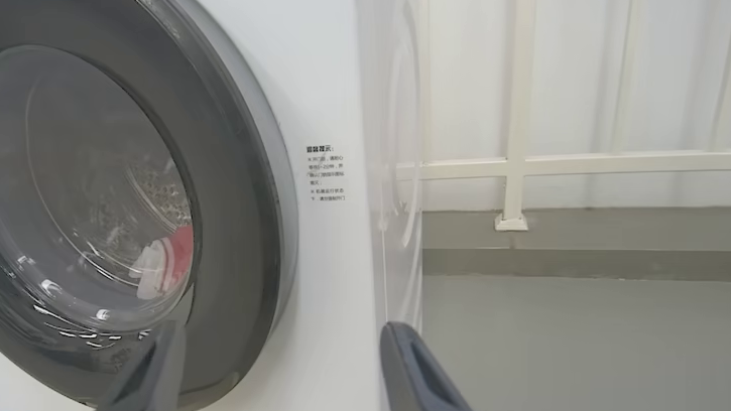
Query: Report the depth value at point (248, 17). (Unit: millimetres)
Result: Close to 357 mm.
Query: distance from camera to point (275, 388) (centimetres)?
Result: I'd estimate 47.0 cm.
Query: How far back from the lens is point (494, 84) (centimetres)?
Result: The camera is 110.1 cm from point (494, 84).
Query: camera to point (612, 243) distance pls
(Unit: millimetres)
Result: 1121 mm from the camera.
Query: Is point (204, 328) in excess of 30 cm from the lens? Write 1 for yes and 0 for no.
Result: 1
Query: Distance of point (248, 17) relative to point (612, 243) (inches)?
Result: approx 38.9 in
